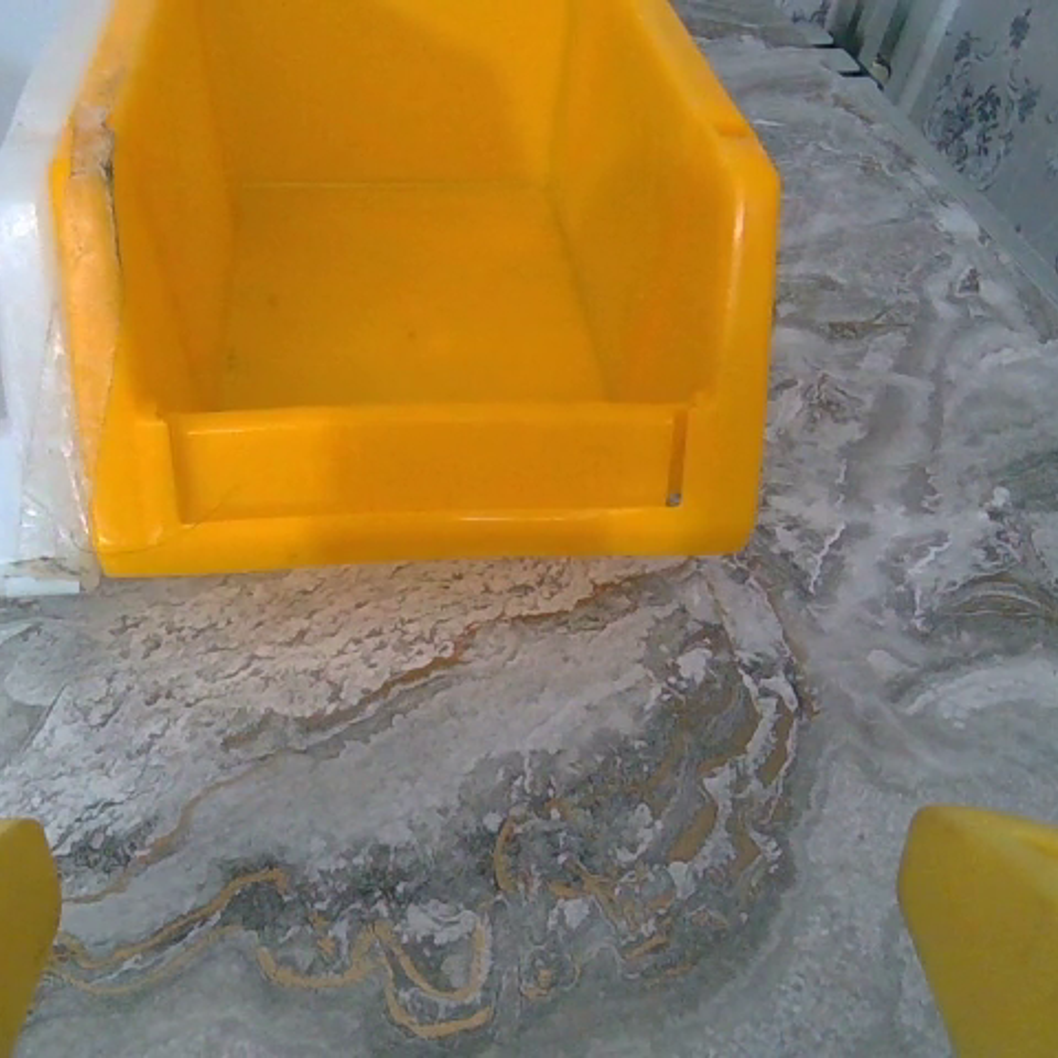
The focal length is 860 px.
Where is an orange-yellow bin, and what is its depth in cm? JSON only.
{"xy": [419, 265], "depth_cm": 25.2}
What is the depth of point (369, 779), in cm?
15.9
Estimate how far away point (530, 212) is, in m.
0.272
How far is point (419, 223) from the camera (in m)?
0.266
